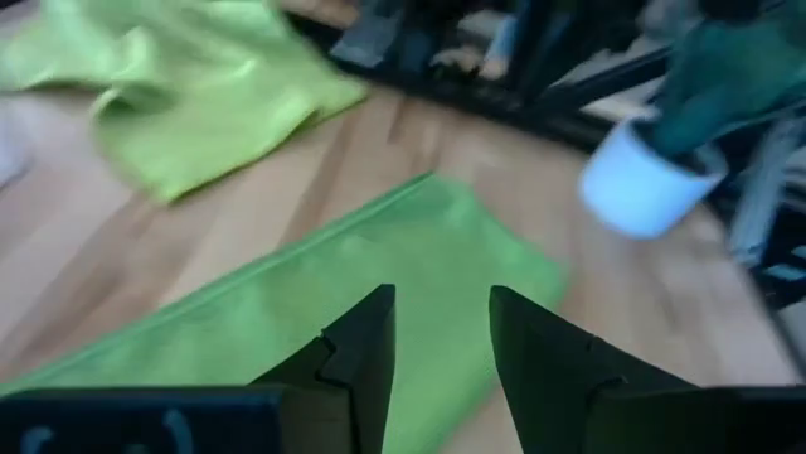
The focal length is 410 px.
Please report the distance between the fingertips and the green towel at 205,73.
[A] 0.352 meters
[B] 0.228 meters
A

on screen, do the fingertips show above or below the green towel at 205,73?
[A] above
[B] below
B

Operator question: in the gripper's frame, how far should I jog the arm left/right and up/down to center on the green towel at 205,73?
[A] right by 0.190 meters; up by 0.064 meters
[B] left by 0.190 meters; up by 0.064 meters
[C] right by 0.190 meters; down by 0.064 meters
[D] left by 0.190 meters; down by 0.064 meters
B

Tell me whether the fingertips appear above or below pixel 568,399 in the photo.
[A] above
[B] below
A

